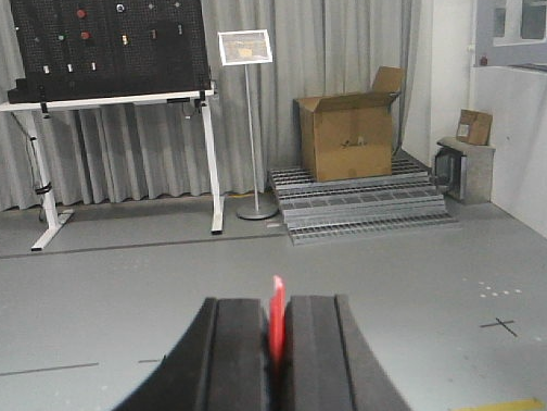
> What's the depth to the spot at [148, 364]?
About 75.8 inches
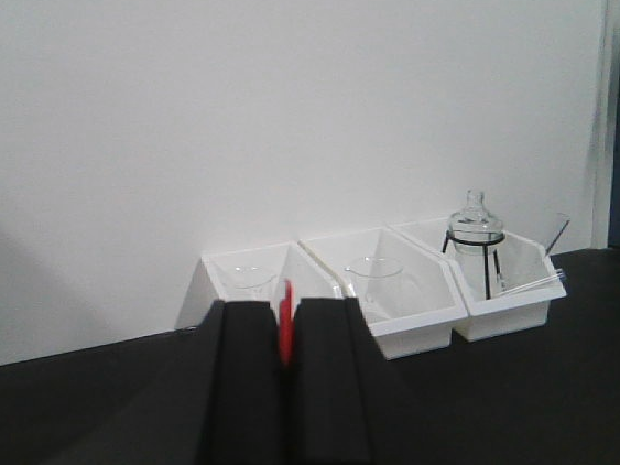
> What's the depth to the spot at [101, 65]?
About 27.6 inches
